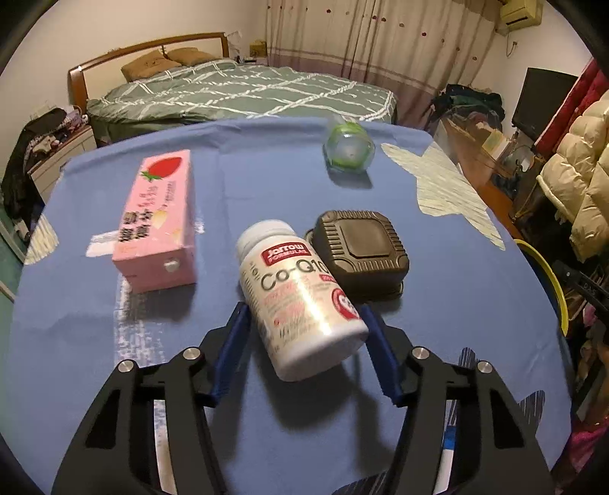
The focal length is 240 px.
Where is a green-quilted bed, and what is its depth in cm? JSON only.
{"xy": [244, 91], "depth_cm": 105.4}
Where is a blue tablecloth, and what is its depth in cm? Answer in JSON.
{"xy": [438, 267], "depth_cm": 18.4}
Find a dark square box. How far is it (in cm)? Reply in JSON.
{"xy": [362, 251], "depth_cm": 14.5}
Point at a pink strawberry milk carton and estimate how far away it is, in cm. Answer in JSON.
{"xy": [160, 217], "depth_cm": 12.8}
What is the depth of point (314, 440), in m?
0.10
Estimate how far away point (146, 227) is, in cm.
12.2
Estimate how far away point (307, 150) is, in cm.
27.3
